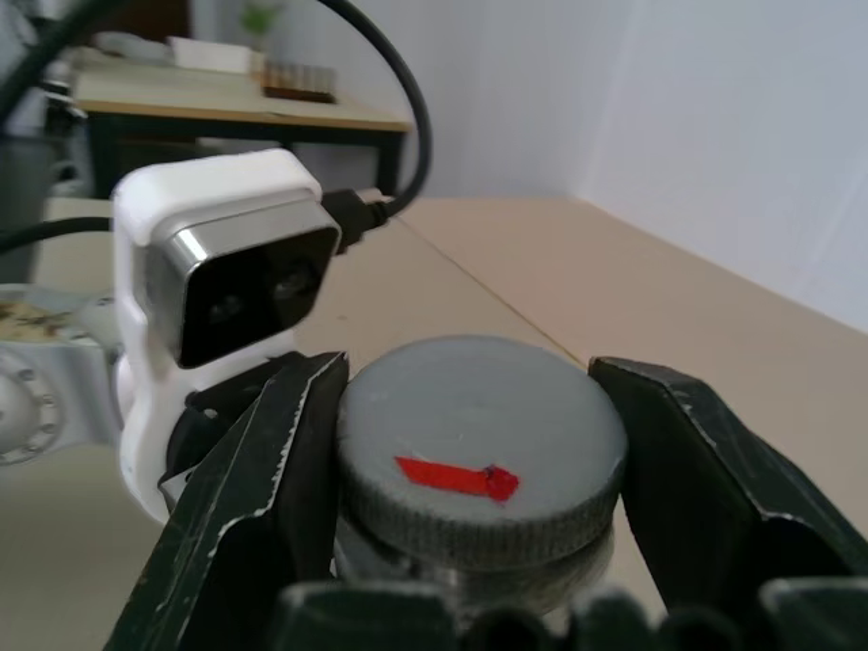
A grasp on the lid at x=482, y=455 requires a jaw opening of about 4.2 cm.
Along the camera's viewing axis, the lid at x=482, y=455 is 7.7 cm out.
